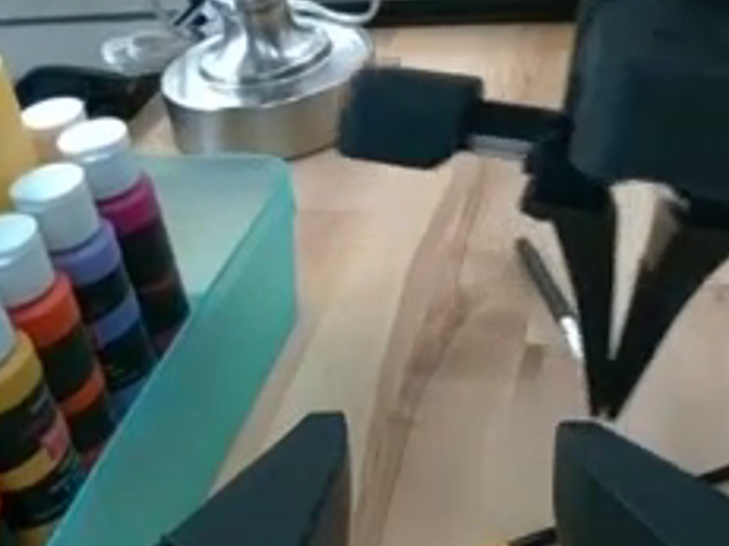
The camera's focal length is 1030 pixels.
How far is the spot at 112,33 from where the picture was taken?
Looks like 120.2 inches.
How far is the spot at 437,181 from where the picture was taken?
Looks like 20.5 inches.
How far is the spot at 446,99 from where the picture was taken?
Looks like 11.4 inches.
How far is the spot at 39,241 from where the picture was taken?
Looks like 13.2 inches.
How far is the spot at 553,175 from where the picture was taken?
Looks like 11.7 inches.
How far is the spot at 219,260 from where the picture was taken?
Looks like 17.7 inches.
